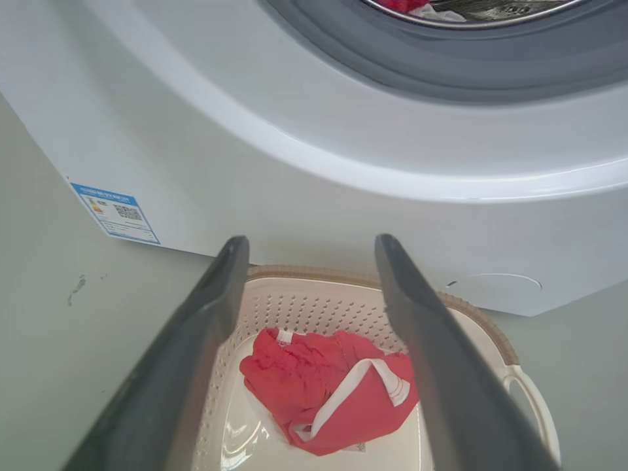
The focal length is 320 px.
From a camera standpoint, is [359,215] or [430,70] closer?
[430,70]

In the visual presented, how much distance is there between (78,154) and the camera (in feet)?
0.959

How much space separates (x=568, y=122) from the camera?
0.216 m

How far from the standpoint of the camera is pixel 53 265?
0.442 m

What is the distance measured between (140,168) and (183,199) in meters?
0.050

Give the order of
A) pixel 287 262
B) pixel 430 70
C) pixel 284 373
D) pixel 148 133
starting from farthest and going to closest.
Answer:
pixel 287 262 → pixel 284 373 → pixel 148 133 → pixel 430 70

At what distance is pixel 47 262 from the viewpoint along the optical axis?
444 mm

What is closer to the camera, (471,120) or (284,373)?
(471,120)

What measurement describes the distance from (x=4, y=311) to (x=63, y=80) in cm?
35.6

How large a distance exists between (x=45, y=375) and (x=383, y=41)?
0.501m

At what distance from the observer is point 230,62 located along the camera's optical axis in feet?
0.709

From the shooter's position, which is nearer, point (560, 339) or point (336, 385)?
point (336, 385)

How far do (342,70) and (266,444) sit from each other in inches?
15.15

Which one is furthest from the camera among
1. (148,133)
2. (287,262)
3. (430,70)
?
(287,262)

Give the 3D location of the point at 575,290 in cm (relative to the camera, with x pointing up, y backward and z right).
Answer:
(-6.7, -37.7, 31.3)

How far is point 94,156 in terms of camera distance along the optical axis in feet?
0.953

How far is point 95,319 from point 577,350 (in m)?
0.694

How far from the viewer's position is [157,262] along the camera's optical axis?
0.456 meters

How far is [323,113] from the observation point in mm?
240

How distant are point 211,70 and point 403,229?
216 mm

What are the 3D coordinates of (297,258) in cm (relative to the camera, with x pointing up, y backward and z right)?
(-2.9, -40.6, -2.0)

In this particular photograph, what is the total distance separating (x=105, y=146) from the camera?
278 mm

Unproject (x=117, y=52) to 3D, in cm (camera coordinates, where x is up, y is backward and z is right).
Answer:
(11.6, -20.0, -12.5)
